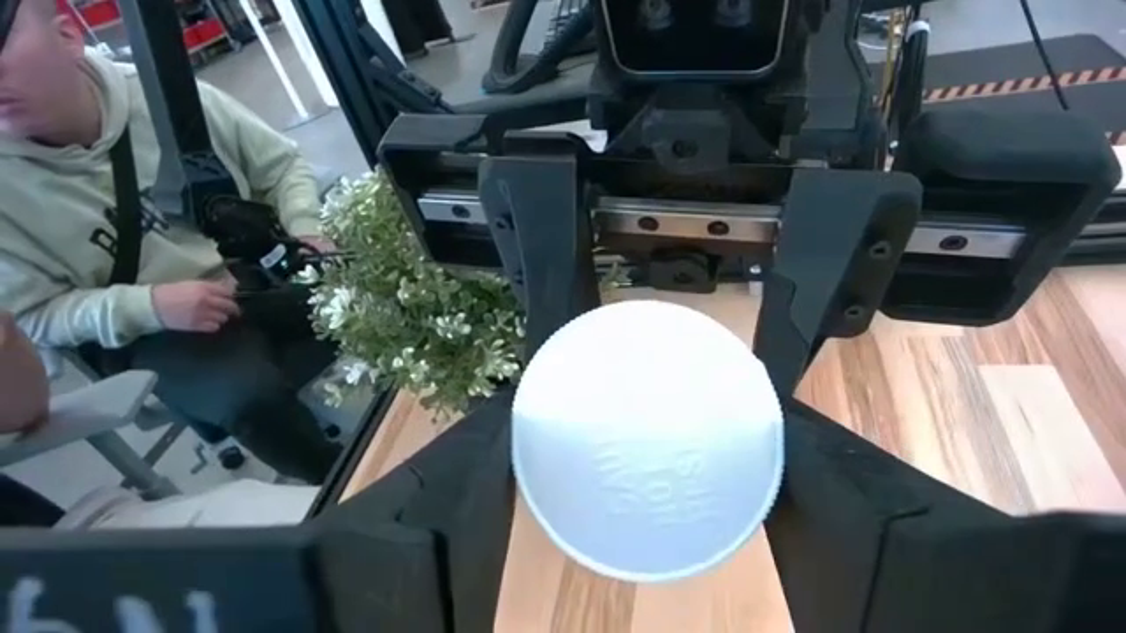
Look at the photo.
the white cap at x=646, y=412 span across: 4.3cm
